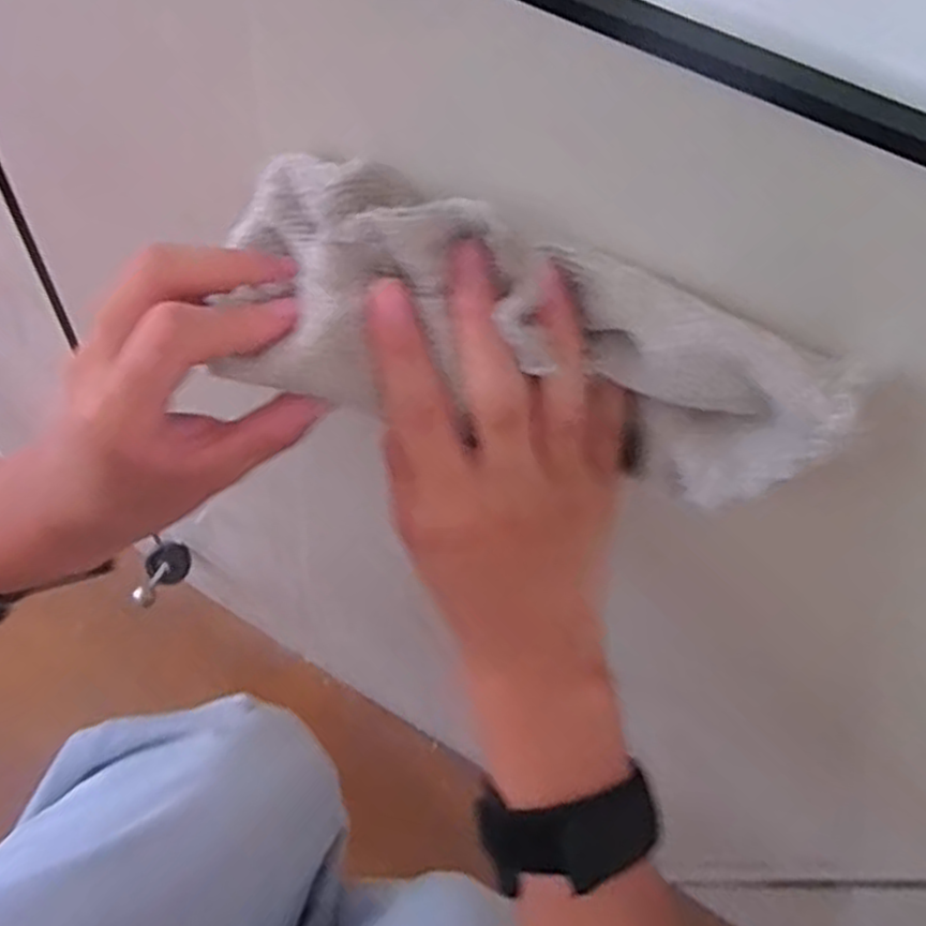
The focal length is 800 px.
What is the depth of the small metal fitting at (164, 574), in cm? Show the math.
Endpoints: (172, 540), (147, 608)
True size ≈ 6.8 cm
Apparent size = √((172 - 147)² + (608 - 540)²) = 72 px
Depth = focal length · true size / apparent size = 800 · 6.8 / 72 = 75.6 cm
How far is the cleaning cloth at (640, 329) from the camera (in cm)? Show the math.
Endpoints: (229, 246), (857, 412)
True size ≈ 19.1 cm
Apparent size = √((857 - 229)² + (412 - 246)²) = 650 px
Depth = focal length · true size / apparent size = 800 · 19.1 / 650 = 23.5 cm
